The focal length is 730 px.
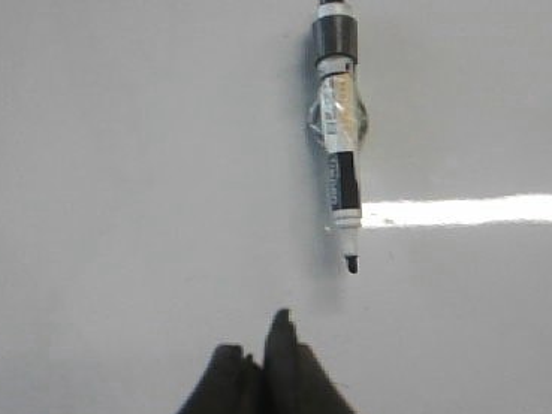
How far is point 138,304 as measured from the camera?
37.5cm

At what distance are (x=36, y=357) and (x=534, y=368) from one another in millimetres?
252

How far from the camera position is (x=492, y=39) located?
385 mm

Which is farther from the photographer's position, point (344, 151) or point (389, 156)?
point (389, 156)

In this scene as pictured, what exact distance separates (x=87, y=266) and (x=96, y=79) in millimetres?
98

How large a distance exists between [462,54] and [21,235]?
0.811ft

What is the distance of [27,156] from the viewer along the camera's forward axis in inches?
15.13

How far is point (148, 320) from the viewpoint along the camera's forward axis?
37.4 centimetres

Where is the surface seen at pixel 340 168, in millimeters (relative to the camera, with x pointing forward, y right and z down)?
(355, 31, -19)

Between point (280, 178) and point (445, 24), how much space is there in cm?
11.7

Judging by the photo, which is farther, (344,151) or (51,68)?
(51,68)

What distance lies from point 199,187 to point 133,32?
90mm

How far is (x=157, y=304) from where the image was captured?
0.375 metres

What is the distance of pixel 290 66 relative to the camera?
1.269 ft

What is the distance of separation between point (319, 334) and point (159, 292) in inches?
3.34

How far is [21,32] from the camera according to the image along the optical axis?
0.391 m

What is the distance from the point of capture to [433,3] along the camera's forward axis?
38.8 cm

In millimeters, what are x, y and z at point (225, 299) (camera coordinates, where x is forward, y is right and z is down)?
(374, -26, 48)

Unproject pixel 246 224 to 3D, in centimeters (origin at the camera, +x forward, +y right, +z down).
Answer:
(37.8, -1.5, 0.9)

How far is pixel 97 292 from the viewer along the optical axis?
37.6cm
